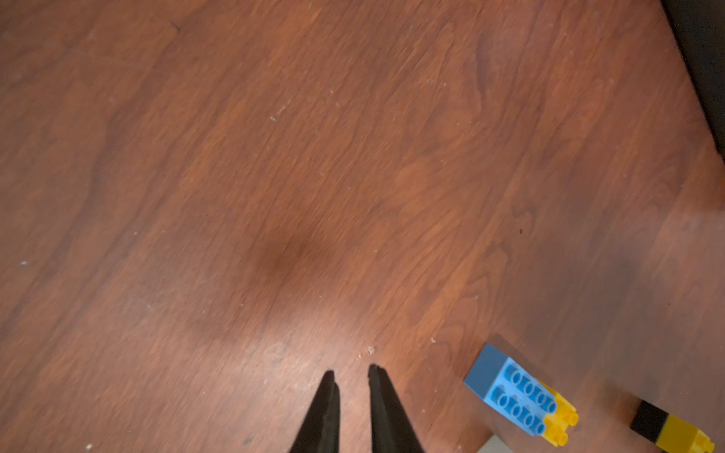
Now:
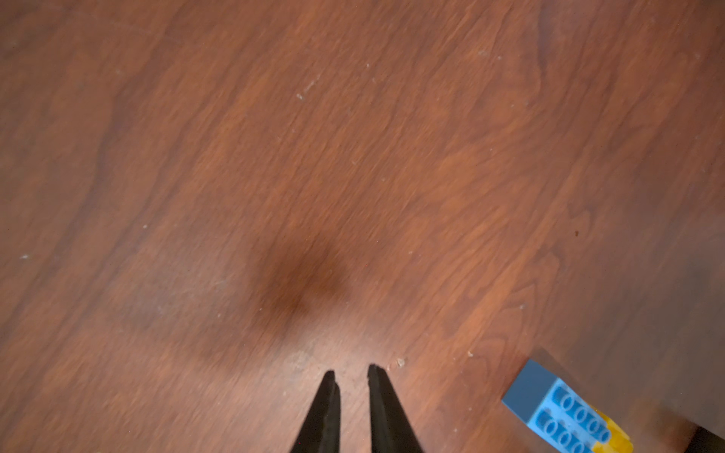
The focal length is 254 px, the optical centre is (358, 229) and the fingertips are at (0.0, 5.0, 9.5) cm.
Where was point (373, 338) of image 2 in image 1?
[345, 328]
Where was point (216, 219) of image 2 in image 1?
[200, 225]
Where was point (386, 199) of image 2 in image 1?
[352, 205]
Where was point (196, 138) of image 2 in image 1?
[181, 155]
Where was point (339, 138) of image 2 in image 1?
[309, 153]
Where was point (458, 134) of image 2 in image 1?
[413, 148]
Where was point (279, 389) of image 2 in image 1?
[260, 377]
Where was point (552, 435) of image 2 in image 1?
[505, 407]
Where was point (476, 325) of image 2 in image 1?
[437, 314]
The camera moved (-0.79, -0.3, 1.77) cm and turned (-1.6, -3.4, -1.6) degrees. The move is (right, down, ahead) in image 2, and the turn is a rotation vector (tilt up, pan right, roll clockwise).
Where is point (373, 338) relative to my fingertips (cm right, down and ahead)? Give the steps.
Same point in image 1: (345, 328)
Lens distortion: small
With the camera's turn undone = (345, 328) rotated by (1.6, 3.4, 1.6) degrees = (358, 320)
Shift in y = 320 - 338 = -18 px
Pixels from centre = 320 - 229 = 91 px
Depth = (focal length · move down - pixels from centre · move ahead) / shift = (254 · (-0.3) - 91 · 1.77) / (-18) = (-76.2 - 161.07) / (-18) = -237.27 / (-18) = 13.2 cm
Right of the camera ≈ 0.8 cm
Down from the camera ≈ 5.3 cm
Offset = (right, down, depth) - fingertips = (0.8, 5.3, 13.2) - (0.0, 5.0, 9.5) = (0.8, 0.3, 3.7) cm
Between the fingers? no
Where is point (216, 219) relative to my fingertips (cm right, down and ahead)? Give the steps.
Same point in image 1: (200, 225)
Lens distortion: small
With the camera's turn undone = (200, 225) rotated by (1.6, 3.4, 1.6) degrees = (220, 214)
Shift in y = 214 - 219 = -5 px, too small to triangulate
Depth by eye ≈ 10.0 cm
Right of the camera = (x - centre x) · depth / focal length = (216 - 358) · 10.0 / 254 = -5.6 cm
Down from the camera = (y - centre y) · depth / focal length = (219 - 229) · 10.0 / 254 = -0.4 cm
Offset = (right, down, depth) - fingertips = (-5.6, -0.4, 10.0) - (0.0, 5.0, 9.5) = (-5.6, -5.4, 0.5) cm
Between the fingers? no
